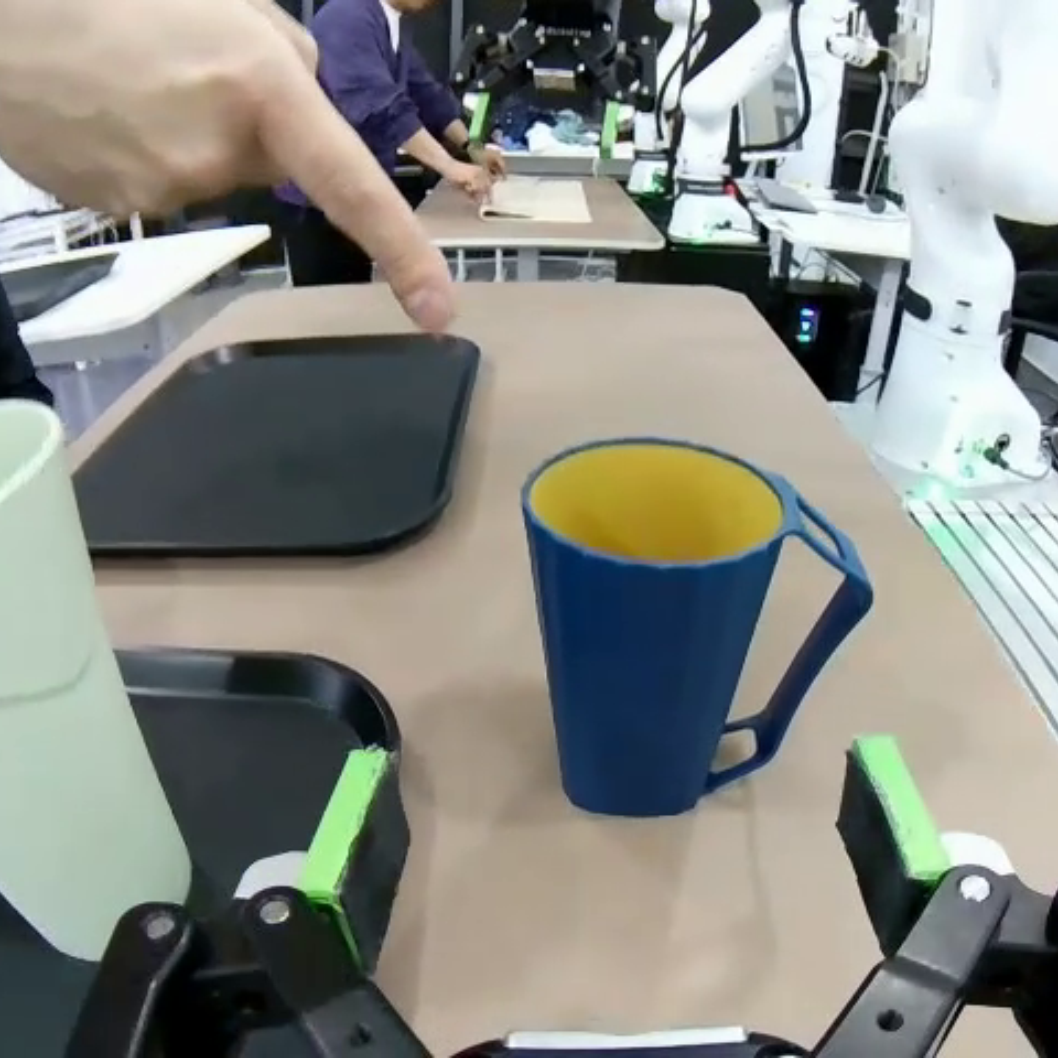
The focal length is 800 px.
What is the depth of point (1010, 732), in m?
0.315
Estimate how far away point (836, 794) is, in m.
0.286
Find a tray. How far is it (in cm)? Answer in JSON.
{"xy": [303, 446], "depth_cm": 50.8}
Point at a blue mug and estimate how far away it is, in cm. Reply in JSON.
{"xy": [664, 671], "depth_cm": 22.7}
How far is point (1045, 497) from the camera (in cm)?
80.9
